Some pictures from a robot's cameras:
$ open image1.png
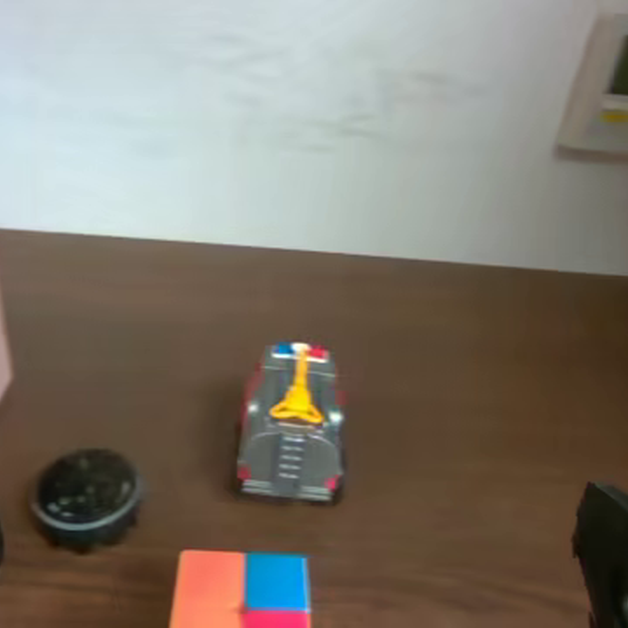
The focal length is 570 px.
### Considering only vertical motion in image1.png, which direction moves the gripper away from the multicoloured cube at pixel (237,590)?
up

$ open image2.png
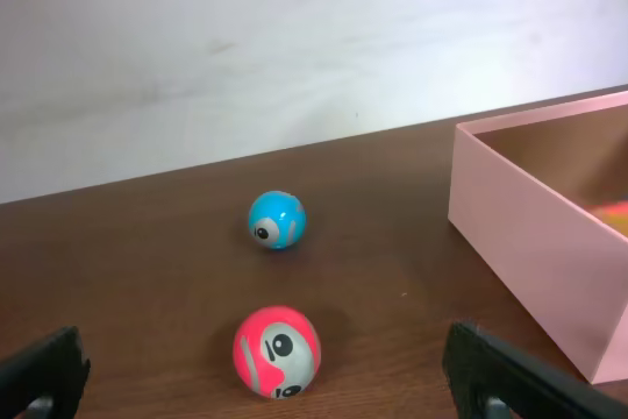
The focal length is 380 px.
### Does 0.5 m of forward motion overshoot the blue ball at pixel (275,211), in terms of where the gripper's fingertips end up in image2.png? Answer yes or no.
yes

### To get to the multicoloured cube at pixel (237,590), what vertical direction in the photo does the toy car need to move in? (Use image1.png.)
down

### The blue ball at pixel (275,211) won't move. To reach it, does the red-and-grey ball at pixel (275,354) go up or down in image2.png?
up

